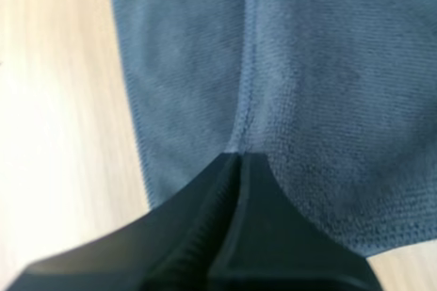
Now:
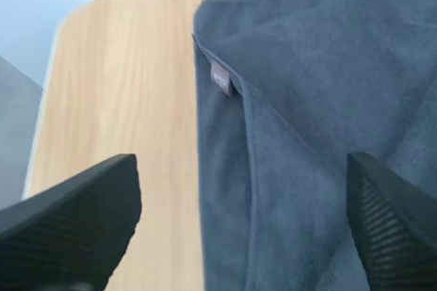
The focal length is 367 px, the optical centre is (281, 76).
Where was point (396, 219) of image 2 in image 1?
on the gripper
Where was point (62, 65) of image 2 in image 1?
out of view
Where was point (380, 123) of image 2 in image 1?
out of view
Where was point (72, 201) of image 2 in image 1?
on the gripper
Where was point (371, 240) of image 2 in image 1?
on the gripper
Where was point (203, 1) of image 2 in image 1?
out of view
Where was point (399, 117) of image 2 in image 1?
out of view
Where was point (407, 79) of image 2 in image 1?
out of view
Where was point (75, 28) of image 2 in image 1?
out of view
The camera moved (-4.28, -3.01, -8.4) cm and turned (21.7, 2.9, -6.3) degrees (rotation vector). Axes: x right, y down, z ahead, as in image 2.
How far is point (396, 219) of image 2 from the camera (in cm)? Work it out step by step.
Same point in image 1: it moves with the camera, so can't triangulate
Depth by eye ≈ 7.2 cm
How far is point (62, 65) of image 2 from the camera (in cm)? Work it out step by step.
Same point in image 1: out of view, so can't triangulate
Depth by eye ≈ 37.0 cm
